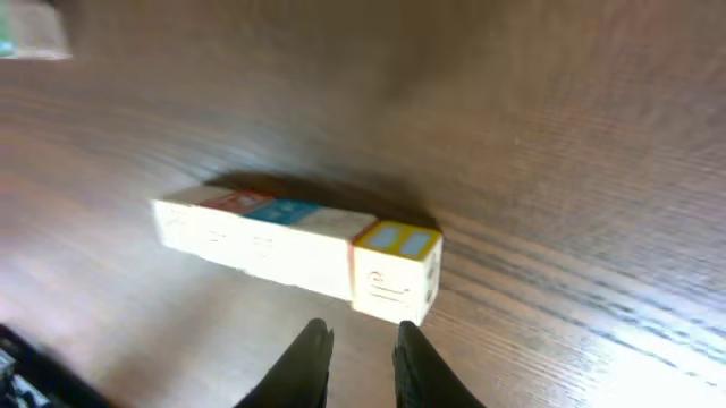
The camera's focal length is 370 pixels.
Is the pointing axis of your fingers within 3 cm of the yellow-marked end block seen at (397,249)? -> Yep.
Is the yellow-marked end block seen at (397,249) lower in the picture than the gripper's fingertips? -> Nope.
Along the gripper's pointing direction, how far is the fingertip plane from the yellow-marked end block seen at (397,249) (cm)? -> 5.4 cm.
